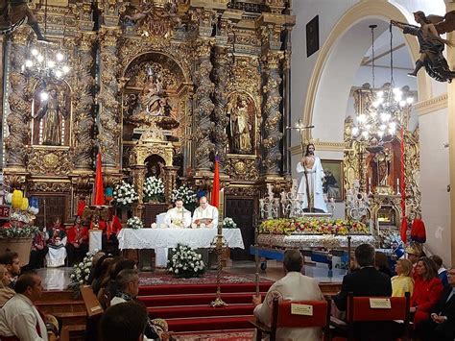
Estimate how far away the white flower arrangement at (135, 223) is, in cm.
1189.8
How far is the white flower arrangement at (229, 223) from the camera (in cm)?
1308.6
